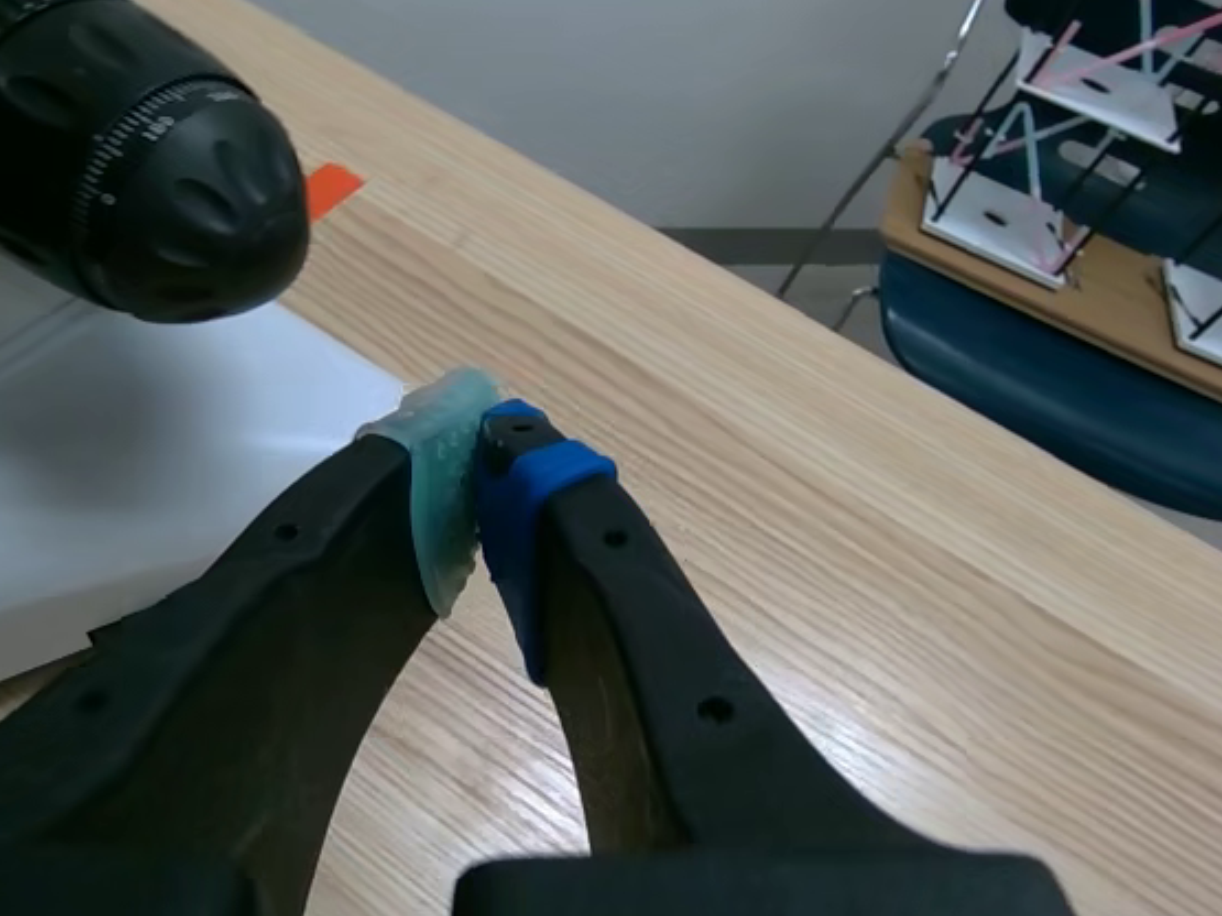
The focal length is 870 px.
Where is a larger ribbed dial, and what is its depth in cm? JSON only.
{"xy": [16, 102], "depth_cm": 14.5}
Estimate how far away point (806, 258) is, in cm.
143.4
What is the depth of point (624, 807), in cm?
7.4
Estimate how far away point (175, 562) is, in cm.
21.0
